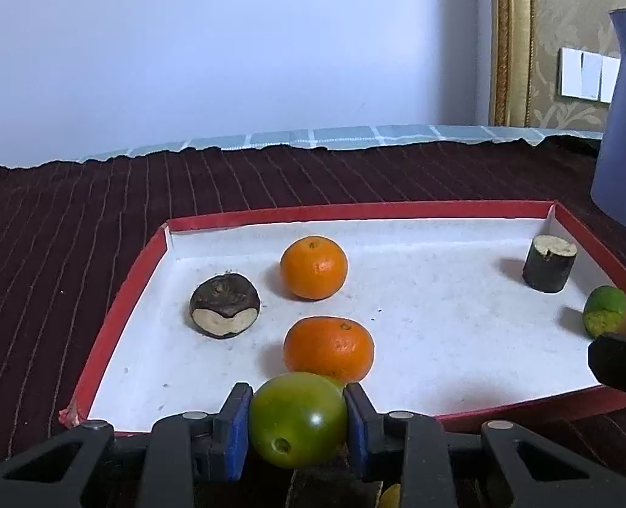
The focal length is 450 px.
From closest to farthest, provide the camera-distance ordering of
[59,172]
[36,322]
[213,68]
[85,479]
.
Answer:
[85,479]
[36,322]
[59,172]
[213,68]

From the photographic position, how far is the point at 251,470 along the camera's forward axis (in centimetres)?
18.3

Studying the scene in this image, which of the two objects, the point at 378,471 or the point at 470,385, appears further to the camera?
the point at 470,385

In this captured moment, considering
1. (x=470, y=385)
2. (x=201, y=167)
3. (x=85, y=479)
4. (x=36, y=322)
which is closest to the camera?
(x=85, y=479)

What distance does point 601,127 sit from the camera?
2.356ft

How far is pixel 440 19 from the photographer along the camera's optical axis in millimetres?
749

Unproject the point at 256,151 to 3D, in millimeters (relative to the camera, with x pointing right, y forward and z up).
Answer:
(-69, 550, 127)

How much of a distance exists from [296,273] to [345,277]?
3.2 cm

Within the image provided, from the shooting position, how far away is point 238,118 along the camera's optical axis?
87.9 centimetres

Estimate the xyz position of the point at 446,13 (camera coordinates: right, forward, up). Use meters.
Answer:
(0.251, 0.743, 0.454)

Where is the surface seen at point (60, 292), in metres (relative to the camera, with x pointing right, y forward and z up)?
(-0.195, 0.312, -0.027)

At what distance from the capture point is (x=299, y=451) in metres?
0.120

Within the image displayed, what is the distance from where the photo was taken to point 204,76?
0.835 meters

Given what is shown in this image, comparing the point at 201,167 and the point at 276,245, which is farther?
the point at 201,167

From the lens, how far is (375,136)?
0.611 metres

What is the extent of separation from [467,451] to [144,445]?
0.072 meters

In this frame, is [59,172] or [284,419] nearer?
[284,419]

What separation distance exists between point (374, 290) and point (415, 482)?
0.749 ft

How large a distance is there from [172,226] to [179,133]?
25.36 inches

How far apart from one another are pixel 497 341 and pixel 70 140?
3.212 ft

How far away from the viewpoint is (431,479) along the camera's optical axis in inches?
2.80

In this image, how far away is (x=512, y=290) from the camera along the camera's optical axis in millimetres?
288

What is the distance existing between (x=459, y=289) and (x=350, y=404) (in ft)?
0.626
